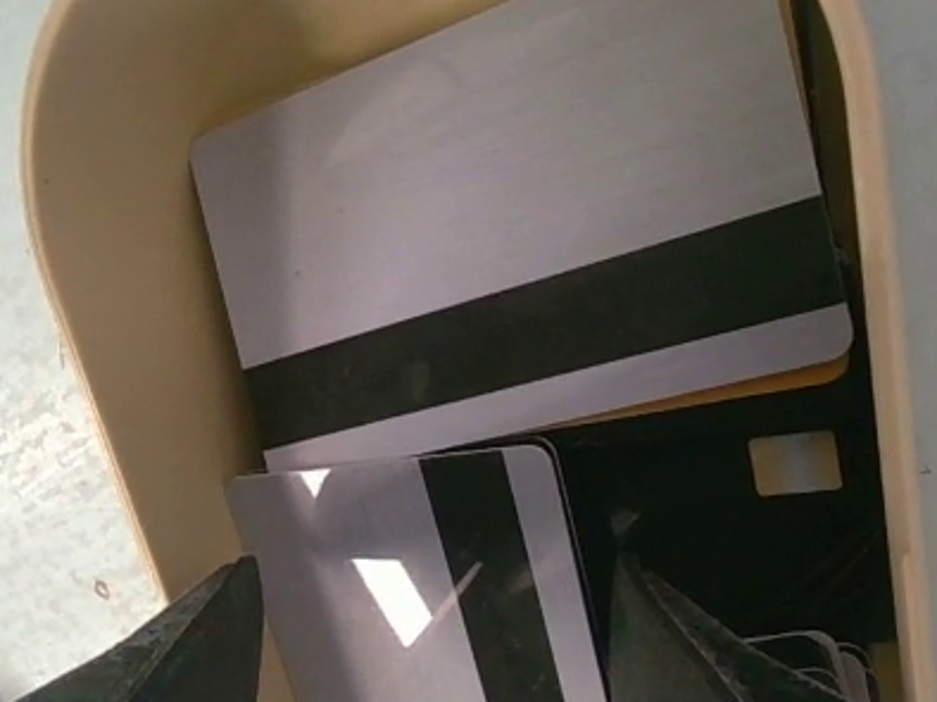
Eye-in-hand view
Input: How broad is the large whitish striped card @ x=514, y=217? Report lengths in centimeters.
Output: It's about 5.4 centimeters across.
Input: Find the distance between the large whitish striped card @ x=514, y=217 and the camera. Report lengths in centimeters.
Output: Close to 13.5 centimeters.
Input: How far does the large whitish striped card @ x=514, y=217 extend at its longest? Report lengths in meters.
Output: Roughly 0.084 meters at its longest.
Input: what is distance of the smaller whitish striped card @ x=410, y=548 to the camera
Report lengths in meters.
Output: It's about 0.154 meters away.
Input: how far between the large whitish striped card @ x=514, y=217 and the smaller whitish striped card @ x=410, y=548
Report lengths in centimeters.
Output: roughly 5.1 centimeters
